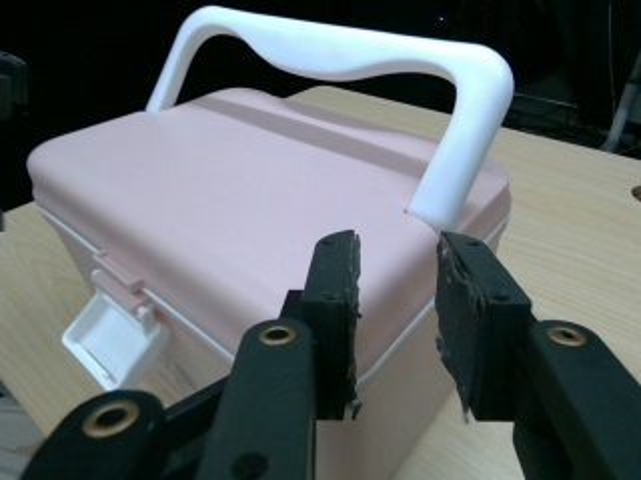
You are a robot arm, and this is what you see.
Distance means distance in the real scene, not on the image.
[request] How far is point (29, 279) to point (425, 41)? Tell me briefly.
[reply] Point (29, 279) and point (425, 41) are 383 mm apart.
[request] Distance, point (273, 349) to point (455, 39)? Answer in a sentence.
[reply] A string stretched from point (273, 349) to point (455, 39) would measure 2112 mm.
[request] Estimate the depth separation of point (213, 327) relative to point (267, 323). Answer in a sentence.
[reply] Behind point (267, 323), at a greater camera distance, sits point (213, 327), by 78 mm.
[request] Which object lies further away from the lens, point (455, 39) or point (425, 41)? Tell me briefly.
[reply] For point (455, 39) versus point (425, 41), the deeper object is point (455, 39).
[request] Please tell me whether point (273, 349) or point (395, 449) is farther from the camera. Answer in a sentence.
[reply] As for point (273, 349) and point (395, 449), the farther away is point (395, 449).
